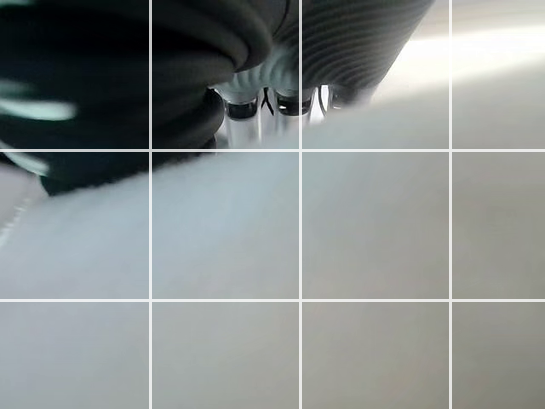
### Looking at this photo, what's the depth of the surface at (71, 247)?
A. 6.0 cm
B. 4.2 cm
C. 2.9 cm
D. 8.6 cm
A

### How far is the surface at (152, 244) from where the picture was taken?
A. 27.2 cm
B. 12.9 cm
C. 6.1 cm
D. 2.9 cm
C

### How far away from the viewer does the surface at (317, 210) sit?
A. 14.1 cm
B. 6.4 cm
B

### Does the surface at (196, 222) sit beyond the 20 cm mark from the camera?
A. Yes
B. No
B

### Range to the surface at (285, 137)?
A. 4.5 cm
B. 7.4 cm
B

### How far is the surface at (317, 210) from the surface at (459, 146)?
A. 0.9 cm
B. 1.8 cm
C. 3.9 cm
C

